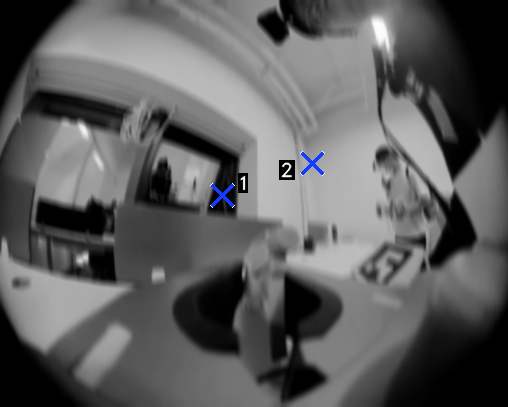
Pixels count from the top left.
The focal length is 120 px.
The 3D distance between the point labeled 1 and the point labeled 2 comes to 179.7 cm.
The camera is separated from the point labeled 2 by 205.4 cm.
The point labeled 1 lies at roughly 113.9 cm from the camera.
